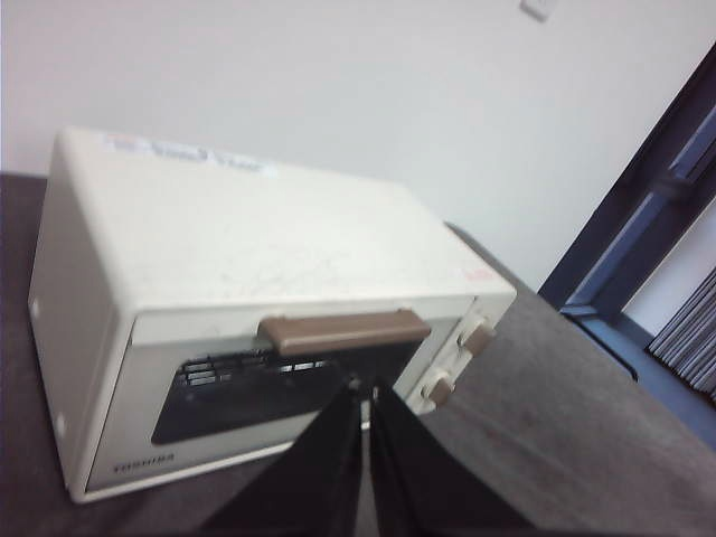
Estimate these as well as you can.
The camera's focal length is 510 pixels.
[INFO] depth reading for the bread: Bread not found.
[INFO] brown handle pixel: x=345, y=330
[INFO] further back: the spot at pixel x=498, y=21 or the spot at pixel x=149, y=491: The spot at pixel x=498, y=21.
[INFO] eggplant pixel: Not in frame.
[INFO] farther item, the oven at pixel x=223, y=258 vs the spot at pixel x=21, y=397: The spot at pixel x=21, y=397.
